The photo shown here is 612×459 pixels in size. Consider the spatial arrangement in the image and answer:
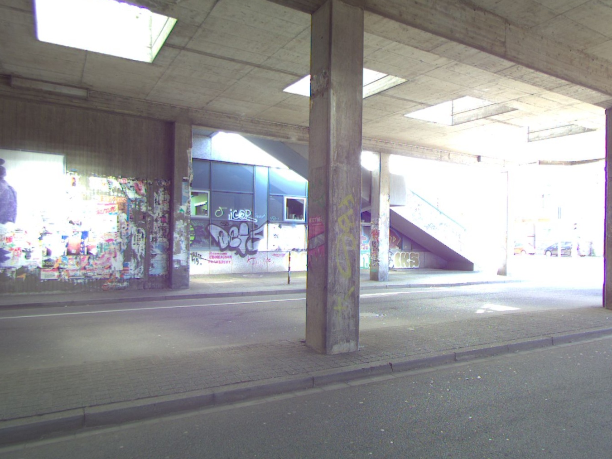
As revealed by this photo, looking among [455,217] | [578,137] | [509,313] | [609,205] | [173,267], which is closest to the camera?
[509,313]

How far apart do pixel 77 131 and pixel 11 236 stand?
288cm

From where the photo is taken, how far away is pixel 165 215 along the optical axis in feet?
41.2

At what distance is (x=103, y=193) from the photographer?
1177 centimetres

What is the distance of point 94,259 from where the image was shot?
11.7 m

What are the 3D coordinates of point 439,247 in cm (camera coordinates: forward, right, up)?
(2104, 639, -83)

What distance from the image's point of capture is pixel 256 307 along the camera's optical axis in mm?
9153

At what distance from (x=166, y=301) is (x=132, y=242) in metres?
2.70

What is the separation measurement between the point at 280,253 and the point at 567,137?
11.2 m

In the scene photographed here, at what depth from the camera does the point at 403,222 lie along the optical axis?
19.6 m

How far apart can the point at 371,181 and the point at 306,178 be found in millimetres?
10786

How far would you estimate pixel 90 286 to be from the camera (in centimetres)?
1163

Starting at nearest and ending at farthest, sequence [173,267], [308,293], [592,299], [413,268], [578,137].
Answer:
[308,293] → [592,299] → [173,267] → [578,137] → [413,268]

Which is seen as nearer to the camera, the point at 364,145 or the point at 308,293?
the point at 308,293

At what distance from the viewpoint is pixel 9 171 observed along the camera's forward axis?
35.5ft

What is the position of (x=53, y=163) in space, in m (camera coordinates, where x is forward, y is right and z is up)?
(11.25, -6.17, 1.56)

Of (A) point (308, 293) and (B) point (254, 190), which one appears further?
(B) point (254, 190)

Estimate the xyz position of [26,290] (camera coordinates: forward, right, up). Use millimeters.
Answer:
(10938, -6640, -1394)

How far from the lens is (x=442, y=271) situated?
18.5m

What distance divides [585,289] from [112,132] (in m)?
14.0

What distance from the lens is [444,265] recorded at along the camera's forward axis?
70.9 feet

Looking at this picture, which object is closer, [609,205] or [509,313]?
[509,313]

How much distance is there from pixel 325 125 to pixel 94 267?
880 centimetres
